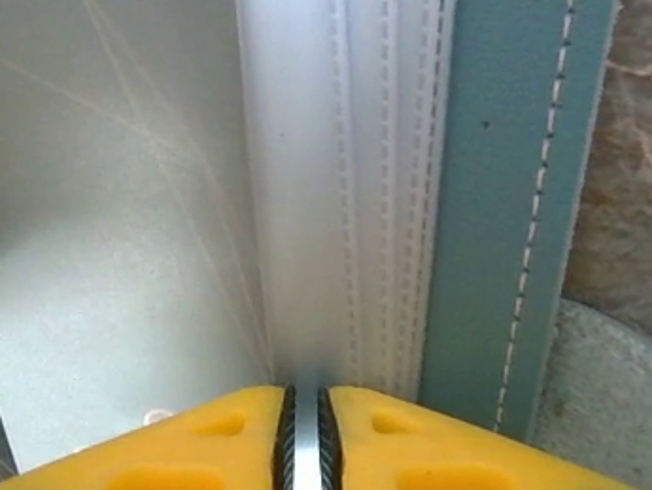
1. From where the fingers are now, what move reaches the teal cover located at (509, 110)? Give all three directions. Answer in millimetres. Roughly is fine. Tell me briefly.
Looks like 19 millimetres right, 43 millimetres up and 2 millimetres back.
